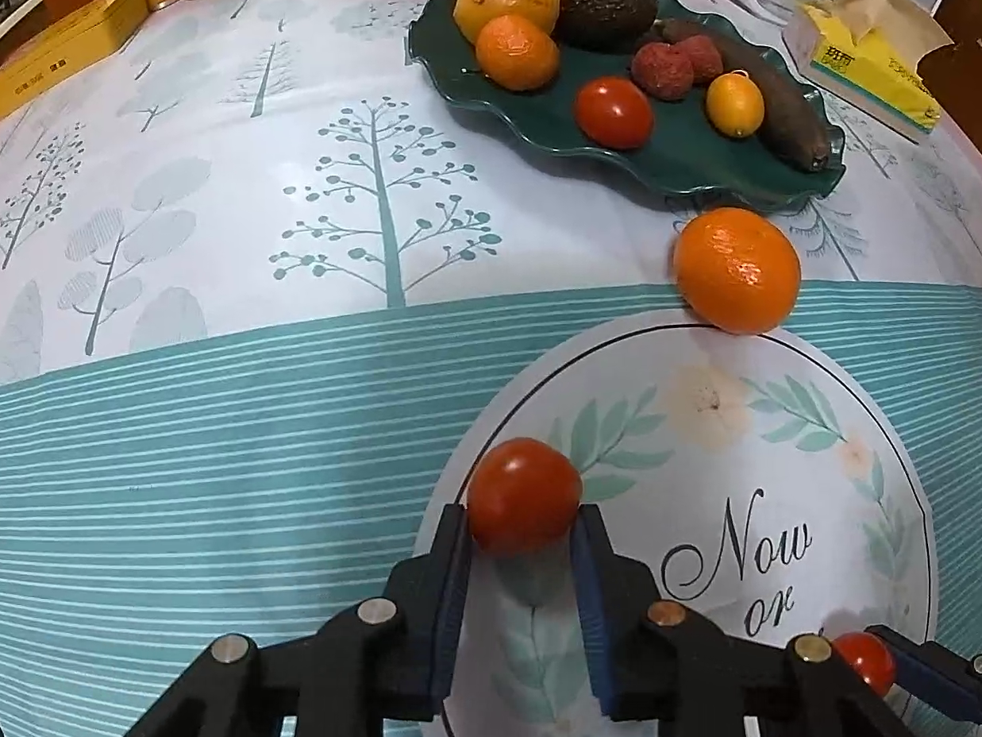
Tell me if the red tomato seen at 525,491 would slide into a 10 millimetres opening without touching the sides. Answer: nope
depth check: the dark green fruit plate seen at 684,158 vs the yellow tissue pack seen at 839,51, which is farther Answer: the yellow tissue pack
